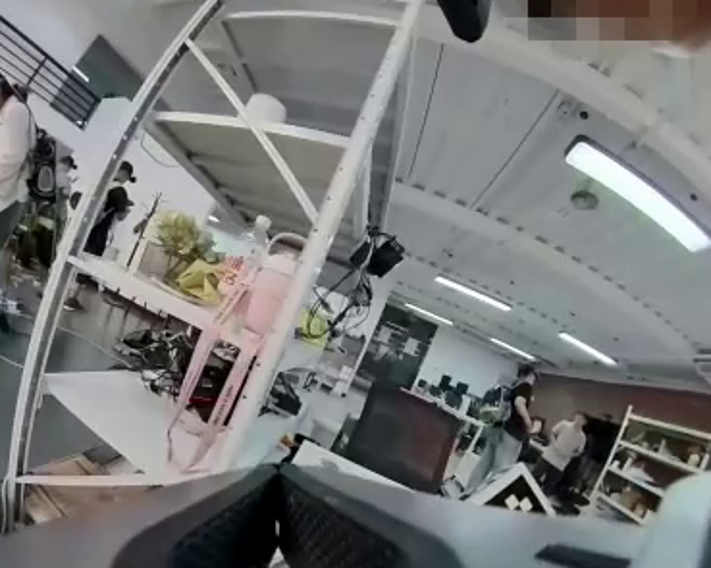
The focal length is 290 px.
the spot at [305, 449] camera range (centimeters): 72
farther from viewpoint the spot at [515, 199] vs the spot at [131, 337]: spot at [515, 199]
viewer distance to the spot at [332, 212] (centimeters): 48
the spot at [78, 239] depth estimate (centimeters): 49
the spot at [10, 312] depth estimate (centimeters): 115
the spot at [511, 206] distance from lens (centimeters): 292
